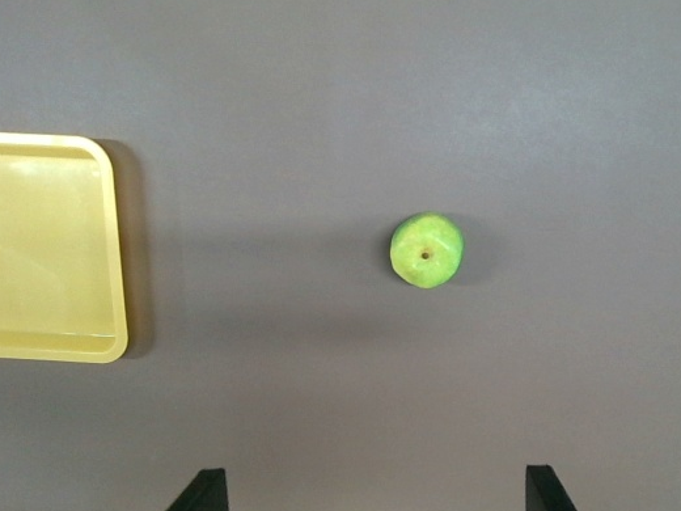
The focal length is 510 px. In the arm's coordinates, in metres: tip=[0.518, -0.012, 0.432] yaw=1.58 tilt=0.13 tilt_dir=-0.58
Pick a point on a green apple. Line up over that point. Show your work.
Green apple: at (426, 246)
Where the gripper would land: (422, 269)
Offset right in the image ≈ 0.004 m
Offset up in the image ≈ 0.024 m
Image right, in the arm's axes = (cos(yaw), sin(yaw)) = (cos(1.58), sin(1.58)) = (-0.009, 1.000)
Image up, in the arm's axes = (-sin(yaw), cos(yaw)) = (-1.000, -0.009)
Move = offset right * image right + offset up * image up = 0.004 * (-0.009, 1.000) + 0.024 * (-1.000, -0.009) = (-0.024, 0.004) m
New position = tip + move = (0.518, -0.012) + (-0.024, 0.004) = (0.494, -0.008) m
Distance to move = sqrt((-0.024)^2 + 0.004^2) = 0.024 m
Already lined up (within 0.02 m)? 0.024 >= 0.02, so no
